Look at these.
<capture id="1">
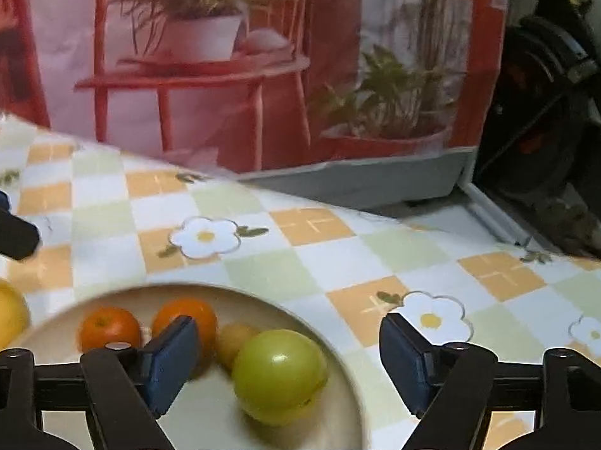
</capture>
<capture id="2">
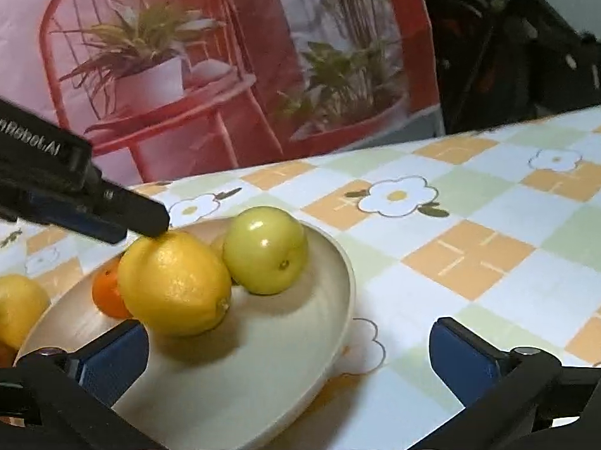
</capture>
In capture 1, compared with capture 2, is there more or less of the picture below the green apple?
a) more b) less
b
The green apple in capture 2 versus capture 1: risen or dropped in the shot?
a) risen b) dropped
a
